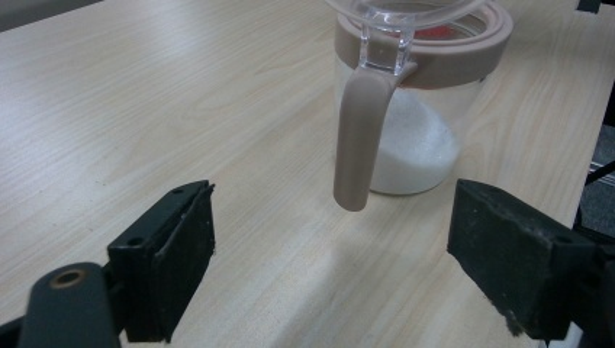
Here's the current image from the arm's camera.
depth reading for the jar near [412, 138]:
0.161 m
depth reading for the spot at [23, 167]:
0.215 m
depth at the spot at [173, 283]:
0.071 m
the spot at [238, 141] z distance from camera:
0.229 m
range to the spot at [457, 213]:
0.093 m
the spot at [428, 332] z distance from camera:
0.140 m
